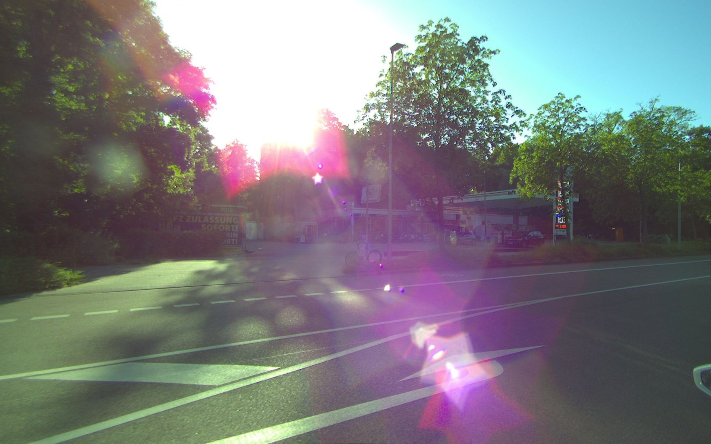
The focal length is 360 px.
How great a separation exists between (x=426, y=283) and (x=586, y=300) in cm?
392

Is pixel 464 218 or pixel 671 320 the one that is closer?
pixel 671 320

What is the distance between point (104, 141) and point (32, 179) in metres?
6.27

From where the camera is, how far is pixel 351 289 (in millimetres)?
9100

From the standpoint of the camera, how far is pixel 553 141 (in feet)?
66.1

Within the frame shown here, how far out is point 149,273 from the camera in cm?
1156

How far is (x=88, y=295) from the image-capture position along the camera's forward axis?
27.0 feet

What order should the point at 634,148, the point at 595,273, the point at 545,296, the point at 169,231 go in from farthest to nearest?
the point at 634,148, the point at 169,231, the point at 595,273, the point at 545,296

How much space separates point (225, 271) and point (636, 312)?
11143 millimetres

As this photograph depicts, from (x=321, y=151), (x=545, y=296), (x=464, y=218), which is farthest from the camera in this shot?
(x=321, y=151)

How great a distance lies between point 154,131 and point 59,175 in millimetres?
5222

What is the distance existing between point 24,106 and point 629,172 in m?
34.2

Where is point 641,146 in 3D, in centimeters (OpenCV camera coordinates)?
(2079, -553, 2676)

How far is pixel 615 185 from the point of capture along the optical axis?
27430 mm

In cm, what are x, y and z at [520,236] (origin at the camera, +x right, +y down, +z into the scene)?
(1545, 110, 3471)

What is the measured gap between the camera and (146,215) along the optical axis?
1996cm

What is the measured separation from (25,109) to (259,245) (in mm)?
18401

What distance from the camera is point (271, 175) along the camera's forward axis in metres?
55.5

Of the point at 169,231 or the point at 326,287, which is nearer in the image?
the point at 326,287

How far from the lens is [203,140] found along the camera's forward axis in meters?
78.5

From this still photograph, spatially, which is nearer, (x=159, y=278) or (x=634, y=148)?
(x=159, y=278)

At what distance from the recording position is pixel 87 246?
45.4 ft

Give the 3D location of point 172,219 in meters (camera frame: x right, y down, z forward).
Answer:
(-13.13, -0.34, 25.71)
